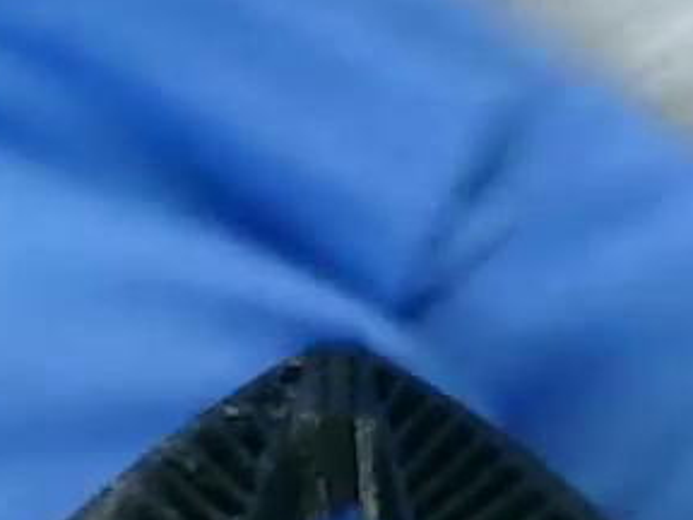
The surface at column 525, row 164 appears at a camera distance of 13.0 cm.
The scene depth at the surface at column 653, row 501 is 14.4 cm.
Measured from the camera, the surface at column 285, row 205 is 13.0 cm away.
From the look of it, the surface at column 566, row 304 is 13.5 cm from the camera.
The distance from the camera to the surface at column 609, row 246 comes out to 13.3 cm.
